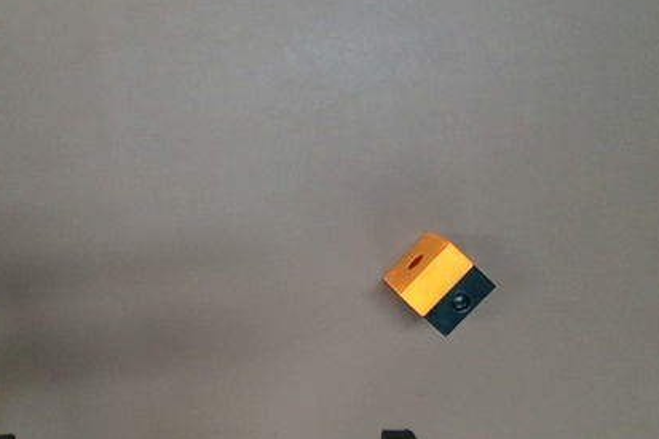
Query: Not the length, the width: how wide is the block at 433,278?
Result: It's about 3.4 in across.
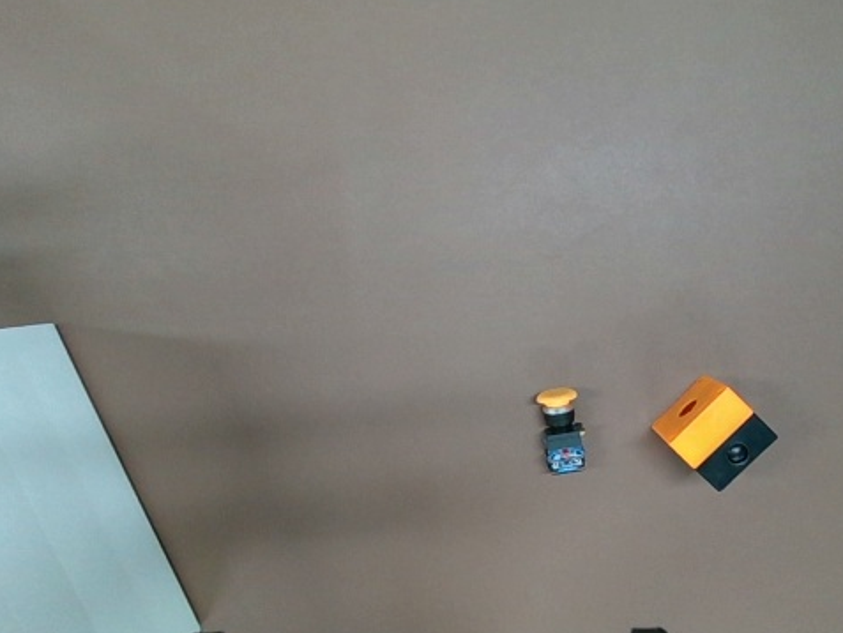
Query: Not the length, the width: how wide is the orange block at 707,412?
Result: It's about 2.8 in across.
